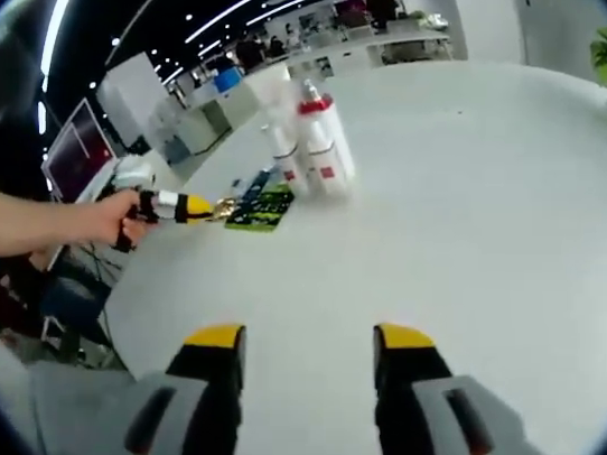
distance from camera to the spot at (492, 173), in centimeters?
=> Estimated at 23.4 centimeters.
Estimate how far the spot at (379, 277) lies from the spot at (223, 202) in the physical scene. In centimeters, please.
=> About 31.5 centimeters.
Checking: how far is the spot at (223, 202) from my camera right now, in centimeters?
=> 41.8 centimeters or so.
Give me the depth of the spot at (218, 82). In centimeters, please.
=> The depth is 247.6 centimeters.
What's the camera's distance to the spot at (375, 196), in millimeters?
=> Roughly 291 millimeters from the viewpoint.
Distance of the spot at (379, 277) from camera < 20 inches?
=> yes
